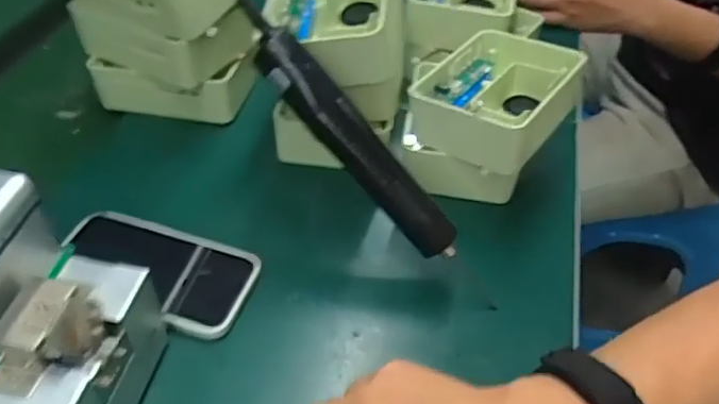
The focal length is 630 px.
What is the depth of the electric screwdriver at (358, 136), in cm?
46.7
